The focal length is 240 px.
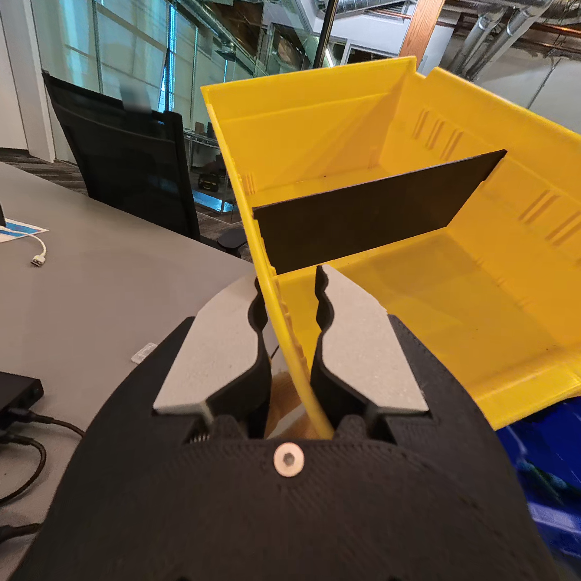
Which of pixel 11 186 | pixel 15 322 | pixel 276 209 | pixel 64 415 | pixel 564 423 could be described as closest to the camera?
pixel 276 209

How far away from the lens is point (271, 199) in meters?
0.270

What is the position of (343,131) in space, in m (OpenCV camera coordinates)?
(0.057, -0.168, 0.258)

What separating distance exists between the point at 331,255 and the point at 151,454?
7.01 inches

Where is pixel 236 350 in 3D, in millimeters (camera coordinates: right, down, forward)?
(-17, 19, 78)

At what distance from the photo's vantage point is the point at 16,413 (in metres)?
0.226

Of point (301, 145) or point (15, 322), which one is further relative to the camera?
point (15, 322)

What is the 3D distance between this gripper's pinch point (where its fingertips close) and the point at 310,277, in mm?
75

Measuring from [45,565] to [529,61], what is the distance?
17.177 ft

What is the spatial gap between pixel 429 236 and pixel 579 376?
0.145m

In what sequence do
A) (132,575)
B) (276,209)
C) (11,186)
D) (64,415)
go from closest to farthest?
(132,575) < (276,209) < (64,415) < (11,186)

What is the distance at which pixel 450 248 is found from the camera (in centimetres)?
22.6

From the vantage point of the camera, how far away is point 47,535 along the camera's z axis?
0.141ft

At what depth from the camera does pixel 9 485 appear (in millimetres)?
198

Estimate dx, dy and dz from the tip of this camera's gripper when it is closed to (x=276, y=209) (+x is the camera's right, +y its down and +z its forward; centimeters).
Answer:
(-0.9, -3.9, 0.6)

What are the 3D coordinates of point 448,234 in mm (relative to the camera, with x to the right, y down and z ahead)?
(152, -53, 235)

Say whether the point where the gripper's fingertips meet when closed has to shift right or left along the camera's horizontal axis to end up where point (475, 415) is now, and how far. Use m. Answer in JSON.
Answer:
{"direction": "right", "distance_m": 0.046}

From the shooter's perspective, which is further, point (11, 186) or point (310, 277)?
point (11, 186)

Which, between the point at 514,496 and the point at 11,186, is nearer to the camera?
the point at 514,496

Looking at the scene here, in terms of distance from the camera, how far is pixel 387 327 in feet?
0.283

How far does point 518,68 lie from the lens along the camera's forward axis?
3147mm

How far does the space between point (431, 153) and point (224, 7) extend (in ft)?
19.386

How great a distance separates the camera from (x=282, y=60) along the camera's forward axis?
427.1 cm

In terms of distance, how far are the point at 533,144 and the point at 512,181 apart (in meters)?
0.024

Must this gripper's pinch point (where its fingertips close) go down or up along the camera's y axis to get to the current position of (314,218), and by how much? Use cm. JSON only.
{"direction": "up", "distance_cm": 3.8}

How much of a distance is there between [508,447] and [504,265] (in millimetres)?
216

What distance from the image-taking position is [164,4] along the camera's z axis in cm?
421.8
